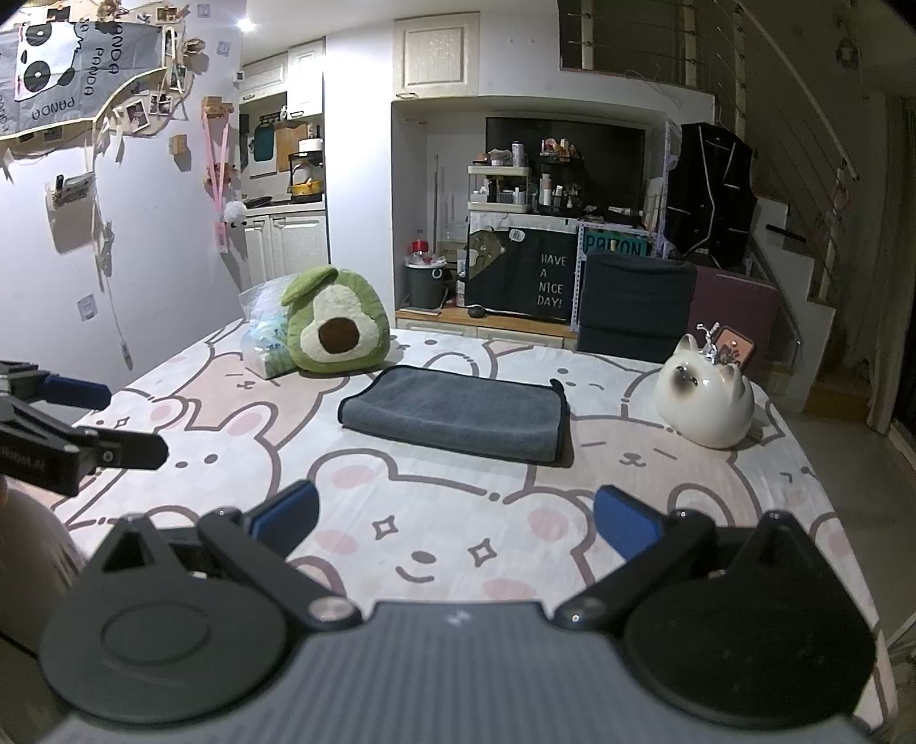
how wide the green avocado plush at pixel column 338, row 321 is? Measure in millimetres.

170

how far away is the green avocado plush at pixel column 338, row 321 from the camera in this shot
Measure in millimetres.

687

Could you estimate how far the grey towel at pixel column 453, row 411 is from the camera? Measure in millimetres.

594

